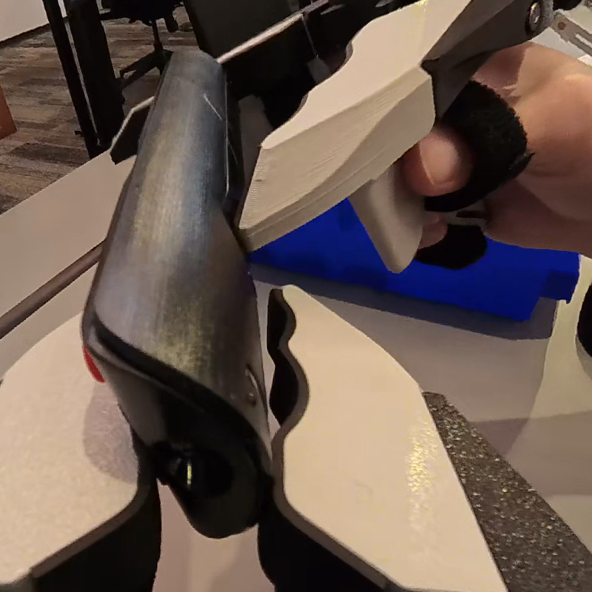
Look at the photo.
Relative to the point at (492, 479), how far back does the point at (281, 292) sit? Roughly is fine. 4 centimeters.
camera to the point at (517, 221) distance pls
Roughly is fine. 23 centimeters.
What is the direct line distance between the point at (420, 470) and the point at (173, 390)? Roughly is fine. 4 centimeters.
What distance separates the point at (249, 440) from the camera? Roughly is fine. 7 centimeters.
